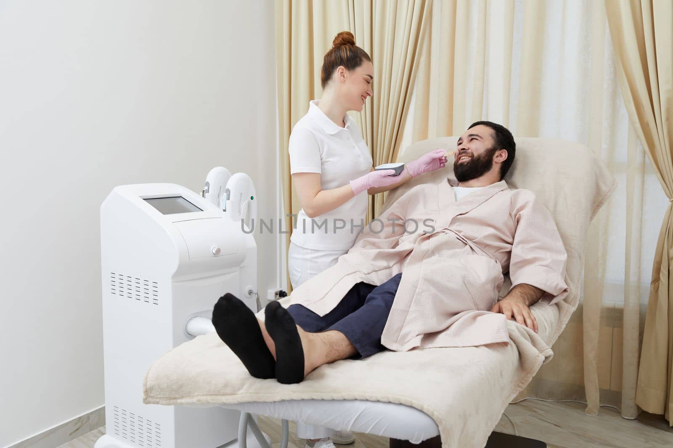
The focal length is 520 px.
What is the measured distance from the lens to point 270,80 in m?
2.85

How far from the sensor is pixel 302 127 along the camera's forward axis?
173 centimetres

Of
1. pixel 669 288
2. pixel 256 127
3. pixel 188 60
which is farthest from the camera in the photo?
pixel 256 127

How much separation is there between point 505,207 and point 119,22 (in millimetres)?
1617

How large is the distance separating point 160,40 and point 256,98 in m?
0.65

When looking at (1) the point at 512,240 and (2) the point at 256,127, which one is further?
(2) the point at 256,127

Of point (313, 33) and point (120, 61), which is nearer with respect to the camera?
point (120, 61)

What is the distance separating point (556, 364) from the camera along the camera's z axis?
2.25 metres

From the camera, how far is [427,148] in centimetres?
203

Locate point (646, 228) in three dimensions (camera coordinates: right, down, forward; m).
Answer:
(1.26, 0.02, 2.11)

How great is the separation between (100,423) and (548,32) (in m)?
2.42

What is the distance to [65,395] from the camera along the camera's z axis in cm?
192

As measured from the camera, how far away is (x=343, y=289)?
1.43m

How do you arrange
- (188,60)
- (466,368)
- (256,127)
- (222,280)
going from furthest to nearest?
(256,127) > (188,60) > (222,280) > (466,368)

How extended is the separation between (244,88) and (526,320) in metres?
1.92

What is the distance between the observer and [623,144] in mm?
2102

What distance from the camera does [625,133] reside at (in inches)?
82.3

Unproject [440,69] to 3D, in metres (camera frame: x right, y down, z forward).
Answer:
(0.47, -0.70, 2.35)

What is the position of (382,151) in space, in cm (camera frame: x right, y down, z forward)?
(22, -35, 251)

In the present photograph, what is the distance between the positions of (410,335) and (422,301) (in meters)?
0.10

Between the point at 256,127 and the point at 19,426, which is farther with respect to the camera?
the point at 256,127

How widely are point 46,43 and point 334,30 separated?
1.34m

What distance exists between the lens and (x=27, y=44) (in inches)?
68.6
